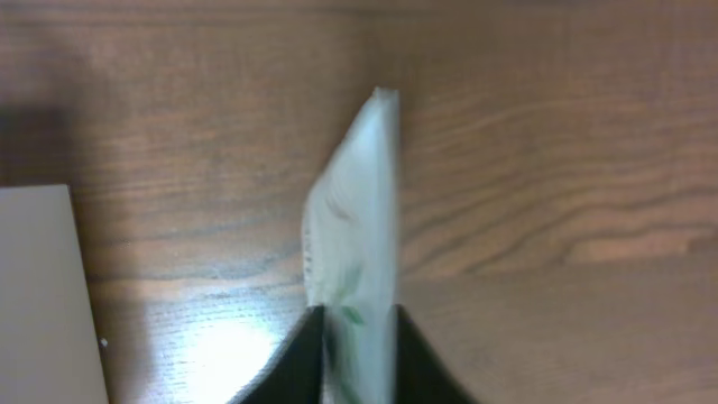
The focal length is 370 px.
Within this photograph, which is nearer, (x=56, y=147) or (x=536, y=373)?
(x=56, y=147)

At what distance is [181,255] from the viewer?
0.259 m

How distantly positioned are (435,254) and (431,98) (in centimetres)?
11.3

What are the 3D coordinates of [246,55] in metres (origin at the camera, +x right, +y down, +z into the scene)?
(-0.076, -0.100, 0.250)

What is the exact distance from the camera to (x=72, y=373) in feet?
0.756

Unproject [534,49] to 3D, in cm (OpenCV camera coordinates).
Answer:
(12.9, -10.9, 26.1)

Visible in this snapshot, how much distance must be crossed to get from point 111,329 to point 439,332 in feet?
0.786

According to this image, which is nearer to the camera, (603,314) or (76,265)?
(76,265)

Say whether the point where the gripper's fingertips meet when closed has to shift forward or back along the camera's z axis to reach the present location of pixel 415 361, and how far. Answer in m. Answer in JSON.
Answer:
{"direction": "back", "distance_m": 0.029}

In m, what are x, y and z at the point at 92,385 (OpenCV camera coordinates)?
(-0.180, 0.127, 0.247)

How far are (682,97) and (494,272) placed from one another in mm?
193

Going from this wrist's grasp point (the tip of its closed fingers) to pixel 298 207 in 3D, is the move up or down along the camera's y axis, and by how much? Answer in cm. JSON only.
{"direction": "up", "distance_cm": 3.0}

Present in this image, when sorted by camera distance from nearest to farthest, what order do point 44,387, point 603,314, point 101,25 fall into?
point 44,387, point 101,25, point 603,314

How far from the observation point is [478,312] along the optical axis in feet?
0.902

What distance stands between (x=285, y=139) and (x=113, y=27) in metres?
0.137

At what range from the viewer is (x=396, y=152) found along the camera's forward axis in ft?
0.858

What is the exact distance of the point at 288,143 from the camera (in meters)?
0.257

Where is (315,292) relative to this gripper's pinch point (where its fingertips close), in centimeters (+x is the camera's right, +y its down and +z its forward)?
(-2.9, 3.2, 17.1)

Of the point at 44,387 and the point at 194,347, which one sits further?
the point at 194,347

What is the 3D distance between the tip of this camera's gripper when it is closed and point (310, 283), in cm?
17.6

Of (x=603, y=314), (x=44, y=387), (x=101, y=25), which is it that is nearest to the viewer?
(x=44, y=387)

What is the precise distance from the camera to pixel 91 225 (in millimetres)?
253

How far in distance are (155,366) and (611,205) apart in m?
0.361

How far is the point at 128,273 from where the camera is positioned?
0.257m

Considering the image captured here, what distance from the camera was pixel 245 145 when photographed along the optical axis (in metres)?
0.255

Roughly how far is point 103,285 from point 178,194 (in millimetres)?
85

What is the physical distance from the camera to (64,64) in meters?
0.244
